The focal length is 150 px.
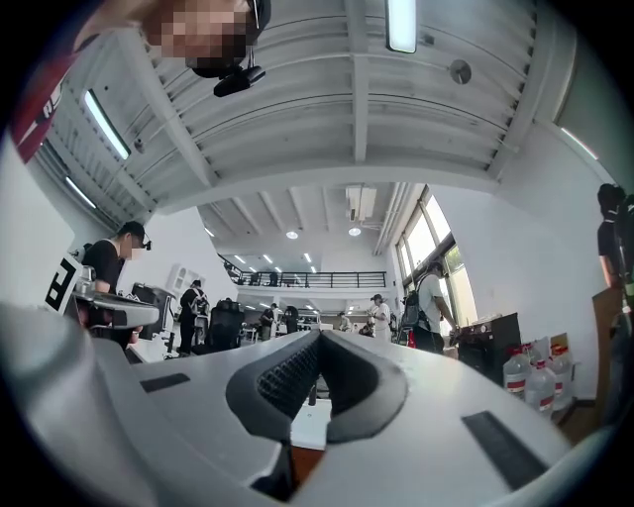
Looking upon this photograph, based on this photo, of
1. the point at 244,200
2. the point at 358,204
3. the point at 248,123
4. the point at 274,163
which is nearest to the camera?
the point at 248,123

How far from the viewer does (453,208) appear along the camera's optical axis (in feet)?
7.46

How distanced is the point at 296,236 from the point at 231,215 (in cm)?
359.6

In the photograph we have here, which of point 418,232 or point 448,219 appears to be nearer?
point 448,219

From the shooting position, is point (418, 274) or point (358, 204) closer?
point (418, 274)

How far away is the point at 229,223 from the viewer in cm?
729.3

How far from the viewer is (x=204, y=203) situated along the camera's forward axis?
187.3 cm

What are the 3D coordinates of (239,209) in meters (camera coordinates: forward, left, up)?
(6.480, 3.898, 2.204)

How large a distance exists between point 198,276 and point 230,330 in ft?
9.04

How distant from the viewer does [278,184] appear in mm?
1643

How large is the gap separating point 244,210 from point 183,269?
427.4 cm

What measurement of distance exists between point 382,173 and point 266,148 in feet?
4.39

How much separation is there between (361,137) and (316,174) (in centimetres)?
59.7

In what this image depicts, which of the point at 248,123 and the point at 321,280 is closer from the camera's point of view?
the point at 248,123

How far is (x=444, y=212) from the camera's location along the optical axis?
2556 millimetres

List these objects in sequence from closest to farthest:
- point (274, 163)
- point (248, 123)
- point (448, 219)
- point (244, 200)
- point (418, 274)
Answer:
point (248, 123) < point (274, 163) < point (448, 219) < point (418, 274) < point (244, 200)

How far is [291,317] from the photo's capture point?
170.2 centimetres

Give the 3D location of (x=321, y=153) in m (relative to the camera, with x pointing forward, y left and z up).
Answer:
(1.528, -0.006, 1.167)

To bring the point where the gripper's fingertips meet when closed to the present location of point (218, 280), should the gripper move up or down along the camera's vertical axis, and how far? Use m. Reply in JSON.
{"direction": "down", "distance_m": 0.781}

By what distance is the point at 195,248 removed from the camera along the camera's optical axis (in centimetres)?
342.2

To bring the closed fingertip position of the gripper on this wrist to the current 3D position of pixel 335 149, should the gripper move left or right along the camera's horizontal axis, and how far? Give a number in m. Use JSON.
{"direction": "right", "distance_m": 0.168}

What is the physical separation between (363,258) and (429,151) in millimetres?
6062

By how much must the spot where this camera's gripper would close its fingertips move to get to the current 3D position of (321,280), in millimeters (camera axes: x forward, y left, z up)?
(6948, -34, -1149)

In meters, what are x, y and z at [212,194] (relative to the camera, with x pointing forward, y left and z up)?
(1.744, 1.515, 0.853)

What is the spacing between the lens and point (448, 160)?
1331mm

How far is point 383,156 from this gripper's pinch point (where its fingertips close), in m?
1.89

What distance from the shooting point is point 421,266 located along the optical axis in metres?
4.08
